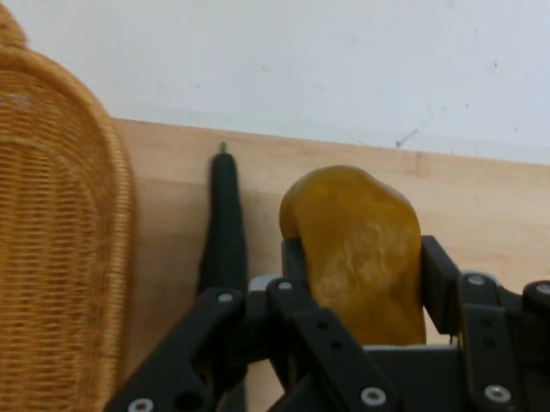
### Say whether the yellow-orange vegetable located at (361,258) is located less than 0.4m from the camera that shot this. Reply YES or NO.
YES

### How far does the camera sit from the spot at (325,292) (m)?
roughly 0.165m

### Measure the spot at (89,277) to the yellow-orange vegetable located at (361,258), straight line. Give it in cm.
roughly 24.5cm

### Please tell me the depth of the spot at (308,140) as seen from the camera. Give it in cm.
roughly 40.0cm

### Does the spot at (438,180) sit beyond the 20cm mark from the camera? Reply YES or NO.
YES

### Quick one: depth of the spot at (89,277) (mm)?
roughly 357mm

